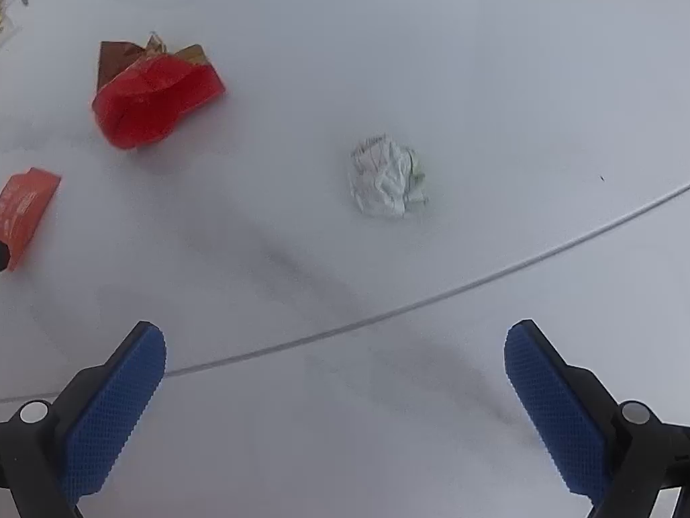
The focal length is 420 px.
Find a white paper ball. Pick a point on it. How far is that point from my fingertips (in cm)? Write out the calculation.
Where the fingertips would meet: at (337, 324), depth ≈ 12.9 cm
White paper ball: at (387, 175), depth ≈ 18.9 cm
Ahead = object depth - fingertip depth = 18.9 - 12.9 = 6.0 cm
Right of the fingertips ≈ 2.4 cm
Down from the fingertips ≈ -5.2 cm
Straight-line distance = √(ahead² + right² + down²) = √(6.0² + 2.4² + (-5.2)²) = 8.3 cm
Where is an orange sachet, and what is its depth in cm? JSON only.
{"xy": [23, 204], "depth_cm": 24.2}
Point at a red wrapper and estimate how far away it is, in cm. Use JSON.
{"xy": [158, 100], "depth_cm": 23.6}
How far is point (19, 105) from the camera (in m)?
0.323
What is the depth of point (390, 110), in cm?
22.9
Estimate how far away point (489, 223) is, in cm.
19.3
